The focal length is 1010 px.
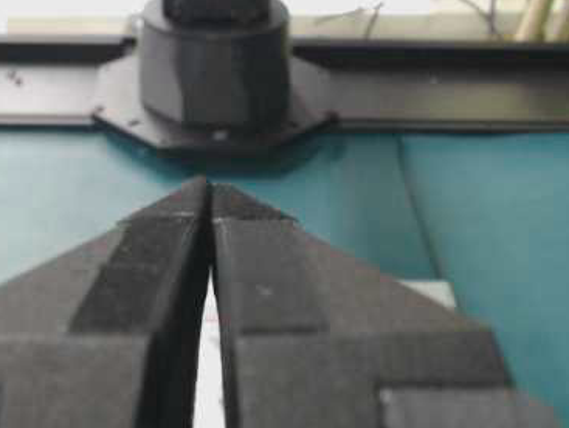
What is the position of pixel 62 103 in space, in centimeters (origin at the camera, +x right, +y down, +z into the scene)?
(-18.5, -9.3, 83.2)

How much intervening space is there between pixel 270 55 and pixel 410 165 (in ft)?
0.44

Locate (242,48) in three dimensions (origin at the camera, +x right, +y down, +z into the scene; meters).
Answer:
(-0.030, -0.120, 0.726)

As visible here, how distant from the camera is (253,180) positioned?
2.421 feet

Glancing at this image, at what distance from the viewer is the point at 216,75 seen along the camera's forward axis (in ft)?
2.41

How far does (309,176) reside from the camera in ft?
2.46

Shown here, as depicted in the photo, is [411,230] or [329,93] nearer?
[411,230]

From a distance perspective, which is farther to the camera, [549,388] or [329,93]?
[329,93]

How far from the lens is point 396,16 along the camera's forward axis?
1141 millimetres

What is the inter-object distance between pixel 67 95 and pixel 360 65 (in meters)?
0.26

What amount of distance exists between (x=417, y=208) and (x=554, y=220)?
94 millimetres

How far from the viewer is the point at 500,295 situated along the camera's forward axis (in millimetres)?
641

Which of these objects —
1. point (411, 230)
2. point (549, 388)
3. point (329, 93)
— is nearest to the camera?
point (549, 388)

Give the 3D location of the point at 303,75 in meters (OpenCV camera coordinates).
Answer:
(0.016, -0.118, 0.852)

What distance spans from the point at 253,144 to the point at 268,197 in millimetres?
50

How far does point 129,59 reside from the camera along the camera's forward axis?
859 mm

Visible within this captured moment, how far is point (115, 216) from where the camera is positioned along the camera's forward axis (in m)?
0.69

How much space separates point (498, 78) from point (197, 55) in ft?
1.02

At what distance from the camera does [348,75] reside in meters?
0.90

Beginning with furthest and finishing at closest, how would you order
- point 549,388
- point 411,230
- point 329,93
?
point 329,93
point 411,230
point 549,388

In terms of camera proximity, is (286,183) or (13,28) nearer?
(286,183)

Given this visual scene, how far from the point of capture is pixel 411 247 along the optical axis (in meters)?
0.68

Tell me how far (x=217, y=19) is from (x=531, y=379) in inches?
13.25
